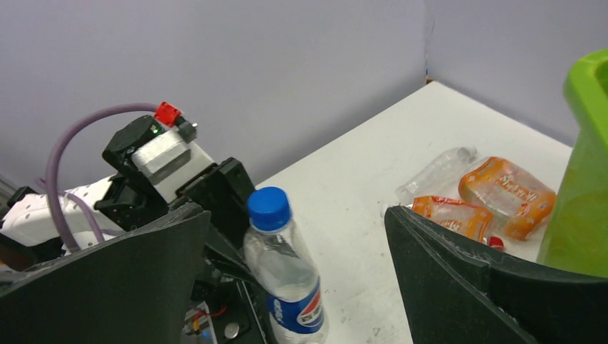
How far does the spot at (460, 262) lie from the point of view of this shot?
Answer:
About 81 millimeters.
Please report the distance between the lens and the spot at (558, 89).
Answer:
About 612 millimeters.
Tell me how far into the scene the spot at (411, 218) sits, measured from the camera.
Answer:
About 120 millimeters.
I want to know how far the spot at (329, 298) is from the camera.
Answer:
About 587 millimeters.
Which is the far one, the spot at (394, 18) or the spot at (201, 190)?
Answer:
The spot at (394, 18).
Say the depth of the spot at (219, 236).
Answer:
About 295 millimeters.
